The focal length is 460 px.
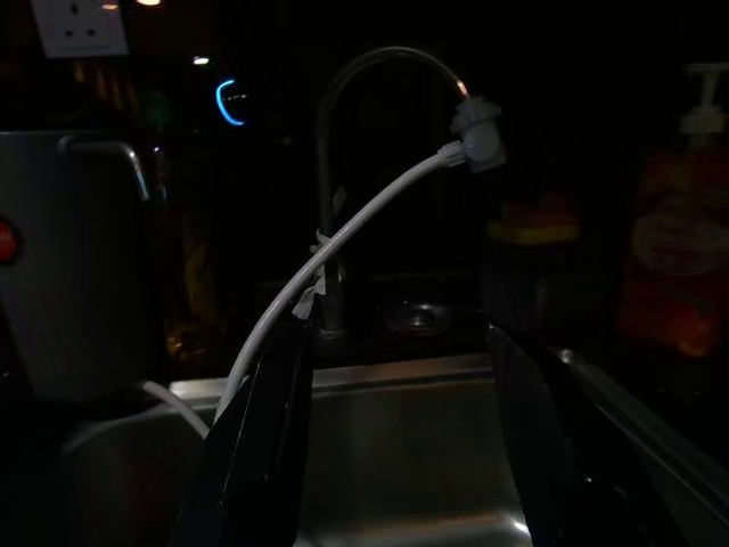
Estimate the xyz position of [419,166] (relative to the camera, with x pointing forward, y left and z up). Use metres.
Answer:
(0.377, -0.046, 0.085)

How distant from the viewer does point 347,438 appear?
18.67 inches

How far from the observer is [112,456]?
16.72 inches

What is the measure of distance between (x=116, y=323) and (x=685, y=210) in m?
0.54

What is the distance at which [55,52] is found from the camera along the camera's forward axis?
1.476 feet

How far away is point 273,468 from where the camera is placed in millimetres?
66

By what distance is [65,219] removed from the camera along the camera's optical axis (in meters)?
0.37

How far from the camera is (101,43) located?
451 millimetres

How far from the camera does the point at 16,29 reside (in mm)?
448

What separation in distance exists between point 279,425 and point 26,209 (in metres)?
0.39

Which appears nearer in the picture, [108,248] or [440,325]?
[108,248]

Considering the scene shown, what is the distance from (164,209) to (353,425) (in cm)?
28.7

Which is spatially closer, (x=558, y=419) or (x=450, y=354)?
(x=558, y=419)

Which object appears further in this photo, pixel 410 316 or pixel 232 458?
pixel 410 316

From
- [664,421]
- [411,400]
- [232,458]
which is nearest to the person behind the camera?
[232,458]

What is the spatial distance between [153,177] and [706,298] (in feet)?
1.76

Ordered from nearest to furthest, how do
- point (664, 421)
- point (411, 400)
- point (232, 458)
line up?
point (232, 458) → point (664, 421) → point (411, 400)

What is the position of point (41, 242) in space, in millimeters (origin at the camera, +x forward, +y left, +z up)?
(370, 264, 22)

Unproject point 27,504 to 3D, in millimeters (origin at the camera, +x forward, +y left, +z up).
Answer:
(357, 264, -184)

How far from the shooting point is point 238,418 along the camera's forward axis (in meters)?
0.07

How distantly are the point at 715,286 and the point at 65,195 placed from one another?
57.9 cm

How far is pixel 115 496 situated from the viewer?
0.42 m

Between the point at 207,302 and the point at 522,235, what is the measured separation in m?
0.34
